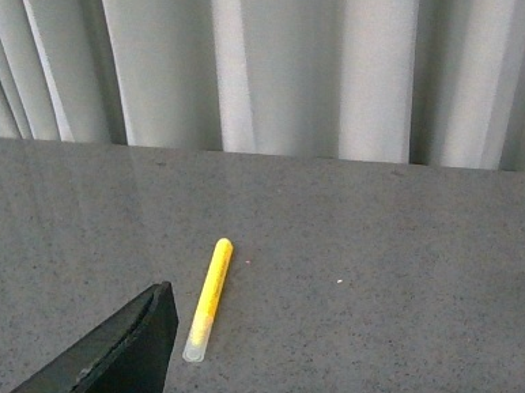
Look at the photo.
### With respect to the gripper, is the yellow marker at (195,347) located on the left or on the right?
left

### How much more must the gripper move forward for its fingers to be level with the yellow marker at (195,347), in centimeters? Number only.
21.4

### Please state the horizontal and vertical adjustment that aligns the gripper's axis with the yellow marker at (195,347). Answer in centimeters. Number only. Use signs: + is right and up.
[-11.5, -23.2]

